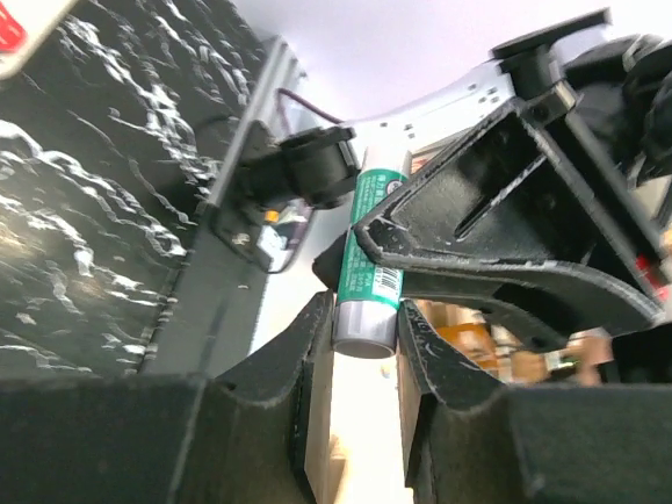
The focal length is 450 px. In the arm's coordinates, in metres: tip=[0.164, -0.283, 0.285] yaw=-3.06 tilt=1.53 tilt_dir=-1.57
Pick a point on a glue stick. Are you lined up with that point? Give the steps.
Glue stick: pixel (369, 288)
Where the gripper would land if it went straight down: (367, 302)
Error right in the picture ≈ -0.016 m
Error up in the picture ≈ -0.005 m (measured in the arm's xy plane; from this camera angle, the point appears above the landing spot)
Picture right, in the arm's axes = (cos(yaw), sin(yaw)) = (cos(-3.06), sin(-3.06)) = (-0.997, -0.082)
Picture up, in the arm's axes = (-sin(yaw), cos(yaw)) = (0.082, -0.997)
Move = error right × picture right + error up × picture up = -0.016 × (-0.997, -0.082) + (-0.005) × (0.082, -0.997) = (0.016, 0.006) m
New position = tip + move = (0.164, -0.283) + (0.016, 0.006) = (0.180, -0.277) m
Length of the move = √(0.016² + 0.006²) = 0.017 m
Lined up (within 0.02 m)? 0.017 < 0.02, so yes
